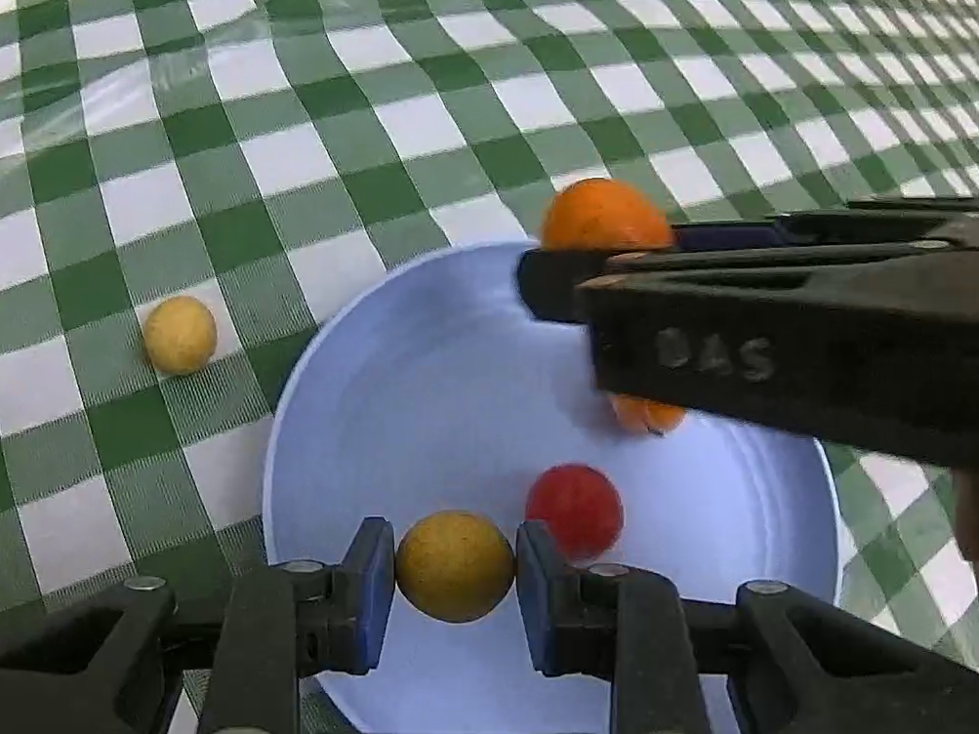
- Suppose someone stood far beyond both objects, looking straight back toward the camera. Which would be nearer to them, the red tomato at 573,500 or the small yellow-brown round fruit at 454,556?
[1] the small yellow-brown round fruit [2] the red tomato
- [2] the red tomato
- Because of the green checked cloth at 79,15, which side of the frame is the risky lane, left or right?
[1] left [2] right
- [1] left
